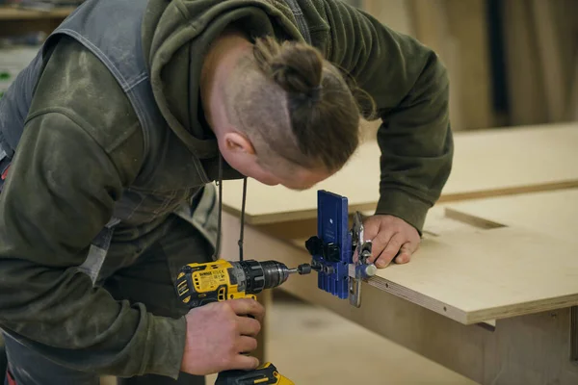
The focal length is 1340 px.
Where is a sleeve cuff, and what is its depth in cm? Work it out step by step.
Location: (167, 346)
Opposite edges: (163, 374), (170, 319)
Size in pixels = √((170 − 163)² + (374 − 319)²) = 55 px
True size ≈ 8.0 cm
Depth = focal length × true size / size in pixels = 1340 × 8.0 / 55 = 194.9 cm
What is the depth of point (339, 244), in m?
1.99
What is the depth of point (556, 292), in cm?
191.8
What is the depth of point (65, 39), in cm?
187.0
